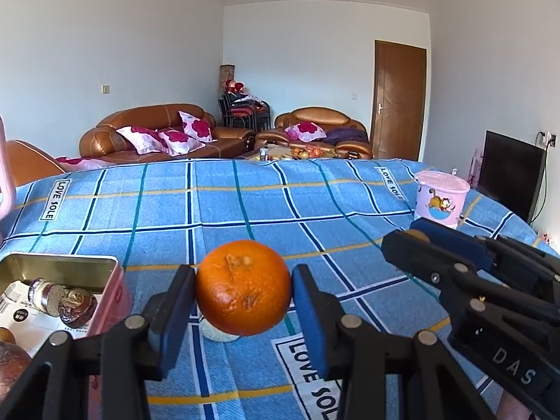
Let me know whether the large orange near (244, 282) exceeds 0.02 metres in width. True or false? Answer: true
